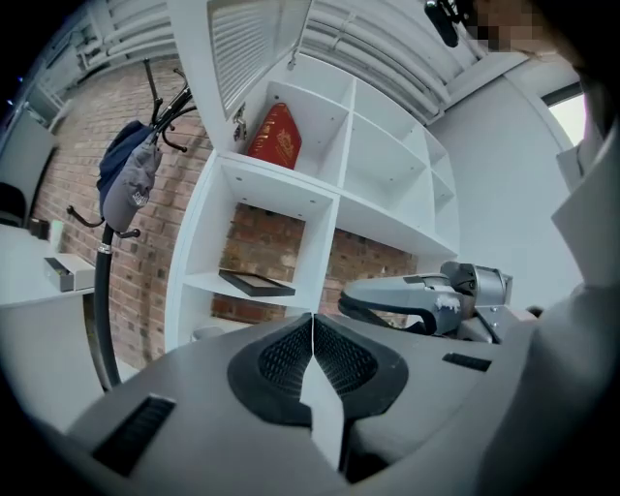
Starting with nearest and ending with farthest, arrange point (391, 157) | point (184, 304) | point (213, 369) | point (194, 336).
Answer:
point (213, 369)
point (184, 304)
point (194, 336)
point (391, 157)

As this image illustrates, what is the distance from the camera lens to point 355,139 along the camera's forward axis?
19.59 inches

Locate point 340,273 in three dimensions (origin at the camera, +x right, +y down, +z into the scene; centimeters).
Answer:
(14.3, 13.1, 68.4)

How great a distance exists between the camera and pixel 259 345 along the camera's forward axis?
64 millimetres

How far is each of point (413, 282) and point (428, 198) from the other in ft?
1.960

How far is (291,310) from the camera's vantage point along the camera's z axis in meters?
0.461

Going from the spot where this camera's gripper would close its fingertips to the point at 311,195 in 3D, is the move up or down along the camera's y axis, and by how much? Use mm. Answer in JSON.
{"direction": "up", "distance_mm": 176}

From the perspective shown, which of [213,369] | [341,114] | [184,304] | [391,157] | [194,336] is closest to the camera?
[213,369]

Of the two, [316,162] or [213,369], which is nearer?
[213,369]

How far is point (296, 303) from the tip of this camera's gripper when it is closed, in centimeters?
19.8

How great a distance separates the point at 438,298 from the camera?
95 millimetres

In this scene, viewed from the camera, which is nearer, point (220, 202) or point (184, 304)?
point (184, 304)

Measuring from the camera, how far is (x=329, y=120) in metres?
0.431

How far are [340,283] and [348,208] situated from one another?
397 mm

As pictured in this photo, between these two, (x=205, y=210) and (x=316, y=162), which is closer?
(x=205, y=210)

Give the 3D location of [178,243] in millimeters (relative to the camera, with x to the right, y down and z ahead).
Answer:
(-251, -5, 223)

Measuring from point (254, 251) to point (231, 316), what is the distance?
28.8 centimetres

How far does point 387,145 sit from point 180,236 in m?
0.722

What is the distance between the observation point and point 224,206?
365 mm

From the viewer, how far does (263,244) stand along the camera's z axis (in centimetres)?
58.0

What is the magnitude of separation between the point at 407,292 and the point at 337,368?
3.30 inches

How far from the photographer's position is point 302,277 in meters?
0.415

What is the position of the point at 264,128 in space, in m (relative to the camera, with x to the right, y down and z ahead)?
(-0.129, -0.335, 0.339)

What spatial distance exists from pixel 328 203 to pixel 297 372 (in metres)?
0.339

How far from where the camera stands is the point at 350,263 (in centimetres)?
70.3

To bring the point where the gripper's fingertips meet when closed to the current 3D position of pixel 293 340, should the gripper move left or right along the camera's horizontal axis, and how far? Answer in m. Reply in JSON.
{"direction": "left", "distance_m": 0.019}

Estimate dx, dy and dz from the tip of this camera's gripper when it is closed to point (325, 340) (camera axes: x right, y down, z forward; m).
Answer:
(0.003, 0.012, -0.019)
